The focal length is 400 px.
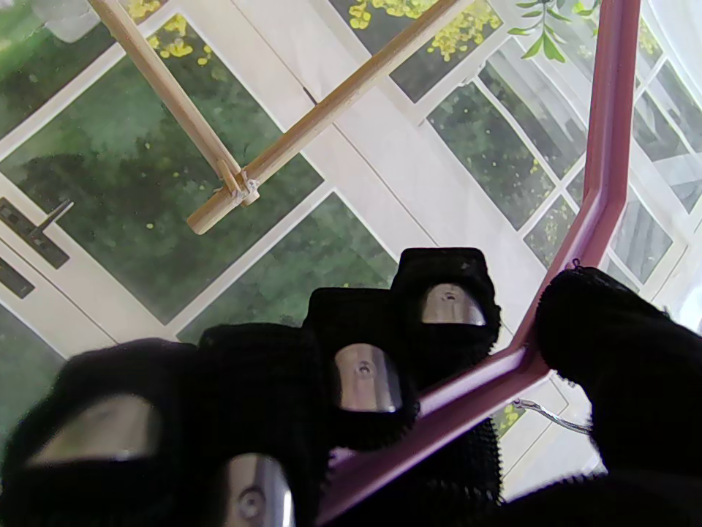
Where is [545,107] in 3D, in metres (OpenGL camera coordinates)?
(0.231, 0.186, -0.480)

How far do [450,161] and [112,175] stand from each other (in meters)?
0.34

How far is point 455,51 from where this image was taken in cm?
44.8

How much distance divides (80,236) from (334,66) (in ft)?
0.96

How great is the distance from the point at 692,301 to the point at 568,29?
0.43 metres

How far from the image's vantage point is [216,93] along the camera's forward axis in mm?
373

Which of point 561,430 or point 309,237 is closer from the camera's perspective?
point 309,237

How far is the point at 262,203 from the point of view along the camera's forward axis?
39.1 cm

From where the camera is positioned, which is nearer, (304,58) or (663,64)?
(304,58)

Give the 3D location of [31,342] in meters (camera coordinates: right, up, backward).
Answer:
(-0.295, -0.073, -0.360)

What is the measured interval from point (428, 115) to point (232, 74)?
205 mm

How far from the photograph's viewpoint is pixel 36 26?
1.103 ft

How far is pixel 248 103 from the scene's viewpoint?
381 mm

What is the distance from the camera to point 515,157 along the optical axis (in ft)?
1.52

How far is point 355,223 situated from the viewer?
1.355 feet

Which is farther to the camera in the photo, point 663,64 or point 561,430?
point 663,64

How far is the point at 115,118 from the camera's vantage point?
1.172ft

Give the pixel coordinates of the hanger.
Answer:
(594, 182)
